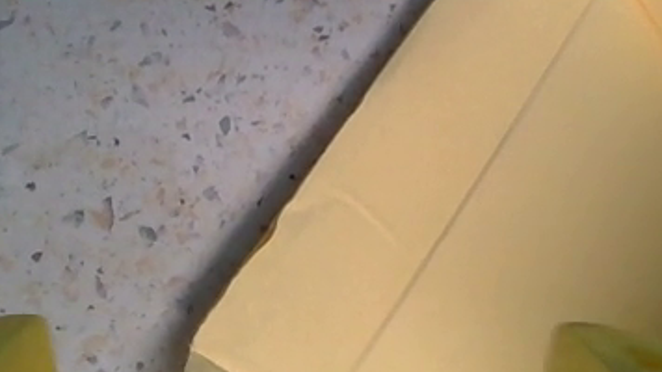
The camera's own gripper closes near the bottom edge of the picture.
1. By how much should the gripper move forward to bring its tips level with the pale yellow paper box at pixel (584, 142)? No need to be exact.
4 inches
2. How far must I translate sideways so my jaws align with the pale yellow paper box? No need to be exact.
right 3 inches
